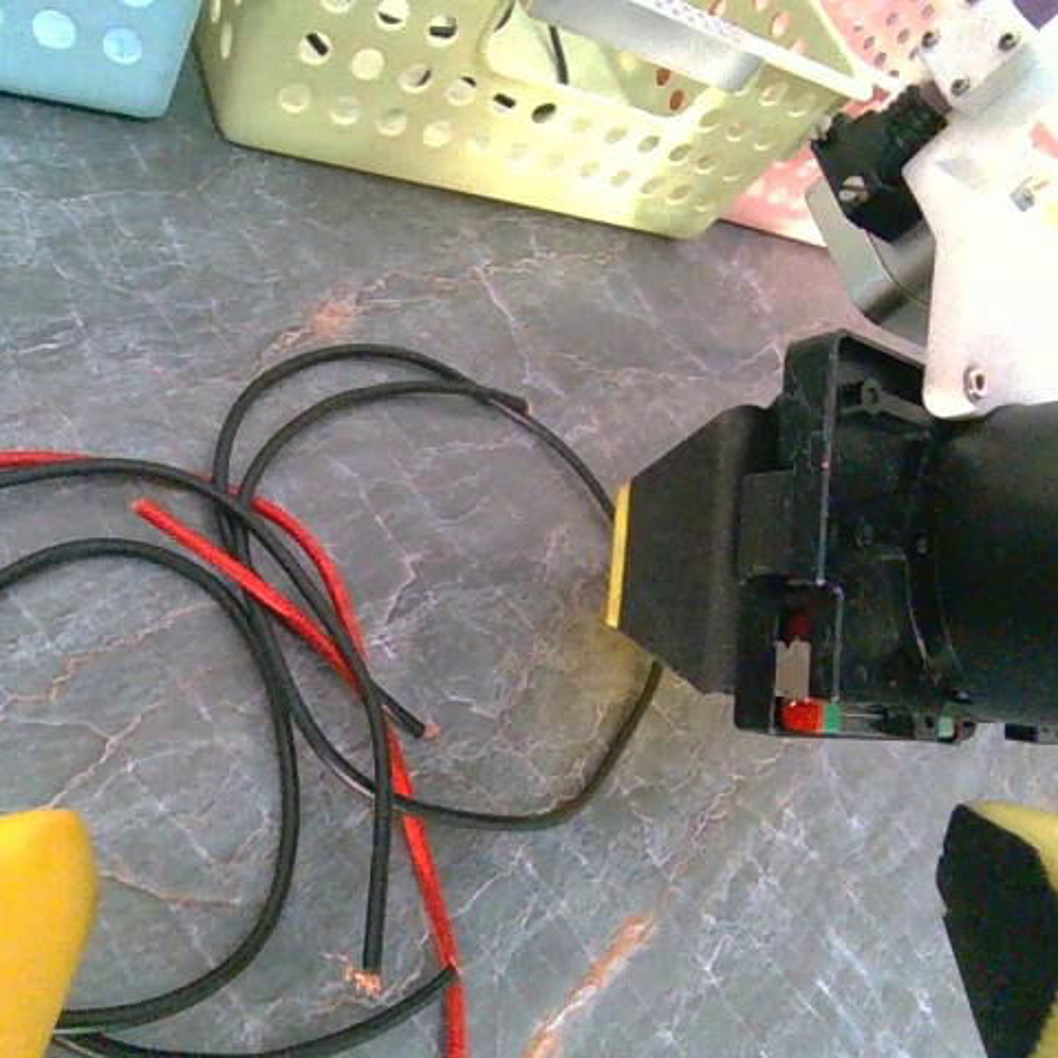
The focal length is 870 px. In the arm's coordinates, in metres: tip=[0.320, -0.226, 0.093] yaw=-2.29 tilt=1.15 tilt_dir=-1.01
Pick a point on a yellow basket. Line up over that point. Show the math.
Yellow basket: pixel (439, 93)
Where the gripper would land: (269, 958)
Offset right in the picture ≈ -0.001 m
Offset up in the picture ≈ 0.213 m
Picture right, in the arm's axes = (cos(yaw), sin(yaw)) = (cos(-2.29), sin(-2.29)) = (-0.659, -0.752)
Picture up, in the arm's axes = (-sin(yaw), cos(yaw)) = (0.752, -0.659)
Move = offset right * picture right + offset up * picture up = -0.001 * (-0.659, -0.752) + 0.213 * (0.752, -0.659) = (0.161, -0.140) m
Target = tip + move = (0.320, -0.226) + (0.161, -0.140) = (0.481, -0.366) m
Distance to move = sqrt(0.161^2 + (-0.140)^2) = 0.213 m
Already lined up (within 0.02 m)? 0.213 >= 0.02, so no
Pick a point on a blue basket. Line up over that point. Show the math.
Blue basket: pixel (87, 54)
Where the gripper would land: (269, 958)
Offset right in the picture ≈ -0.083 m
Offset up in the picture ≈ 0.183 m
Picture right, in the arm's axes = (cos(yaw), sin(yaw)) = (cos(-2.29), sin(-2.29)) = (-0.659, -0.752)
Picture up, in the arm's axes = (-sin(yaw), cos(yaw)) = (0.752, -0.659)
Move = offset right * picture right + offset up * picture up = -0.083 * (-0.659, -0.752) + 0.183 * (0.752, -0.659) = (0.192, -0.058) m
Target = tip + move = (0.320, -0.226) + (0.192, -0.058) = (0.512, -0.284) m
Distance to move = sqrt(0.192^2 + (-0.058)^2) = 0.201 m
Already lined up (within 0.02 m)? 0.201 >= 0.02, so no
